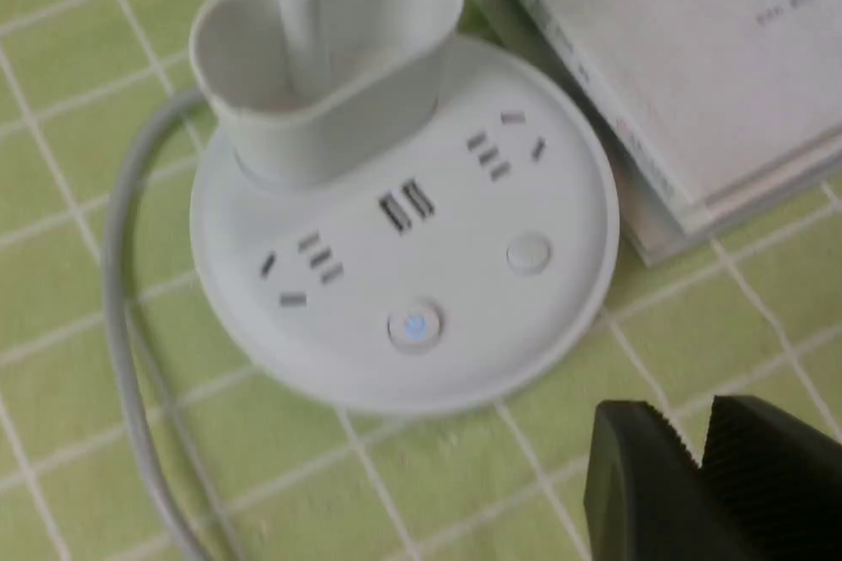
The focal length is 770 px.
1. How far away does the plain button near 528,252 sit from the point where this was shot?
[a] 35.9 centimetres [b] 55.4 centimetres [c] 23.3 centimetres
[c]
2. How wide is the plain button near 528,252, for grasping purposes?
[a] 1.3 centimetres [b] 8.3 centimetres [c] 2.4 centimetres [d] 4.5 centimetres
[a]
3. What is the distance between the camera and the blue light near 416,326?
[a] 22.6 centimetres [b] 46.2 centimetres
[a]
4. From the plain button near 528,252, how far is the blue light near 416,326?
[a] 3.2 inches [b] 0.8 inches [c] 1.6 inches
[c]
